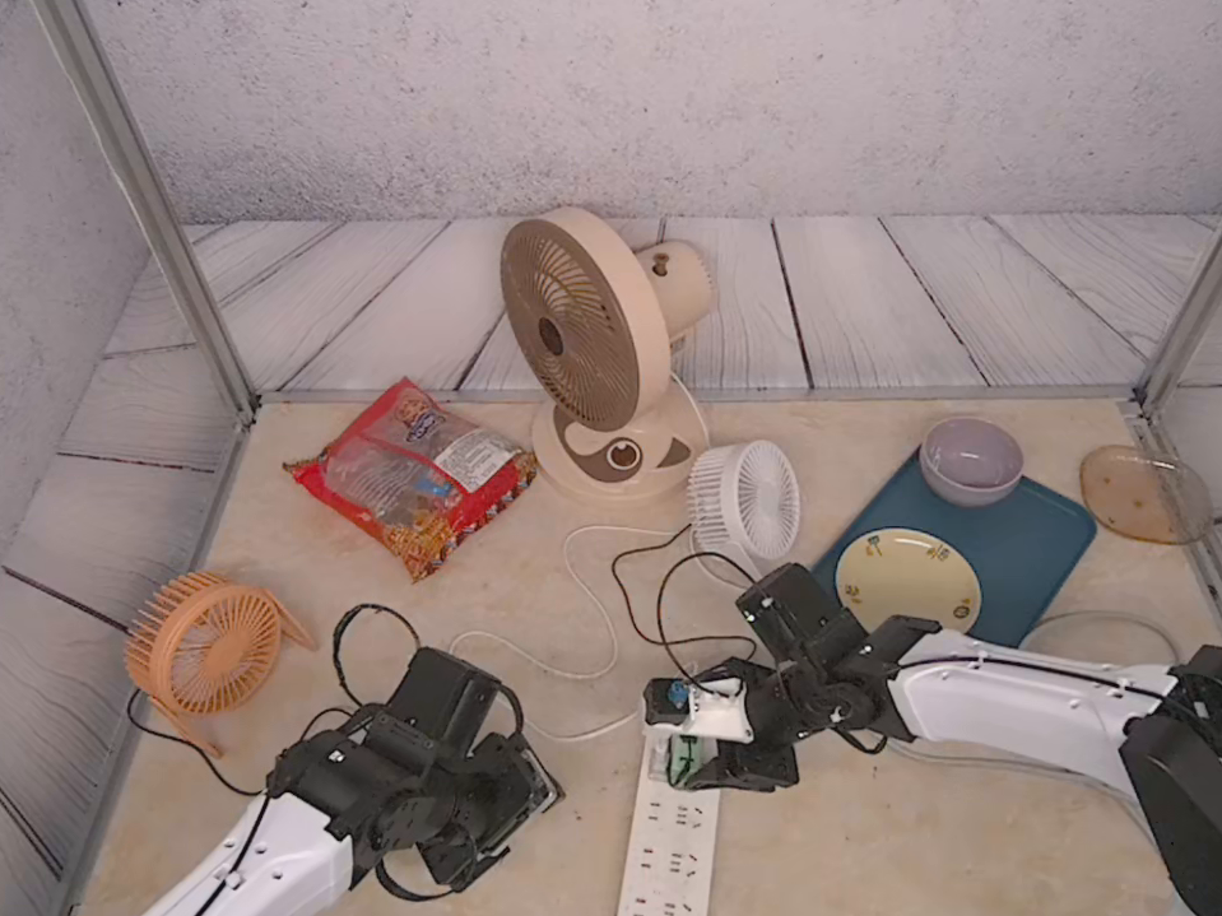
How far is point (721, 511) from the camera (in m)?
0.979
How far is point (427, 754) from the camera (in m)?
0.628
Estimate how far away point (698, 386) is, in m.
1.266
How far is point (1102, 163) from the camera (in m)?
1.027
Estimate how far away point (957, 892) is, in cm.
84.4
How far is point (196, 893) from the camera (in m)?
0.496
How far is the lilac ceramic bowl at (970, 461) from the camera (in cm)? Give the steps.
Endpoints: (916, 461), (1023, 461)
Actual size ≈ 12.1 cm
Size in the image = 1023 - 916 = 107 px
Focal length ≈ 960 px
Depth = focal length · actual size / size in the image = 960 · 12.1 / 107 = 108.6 cm
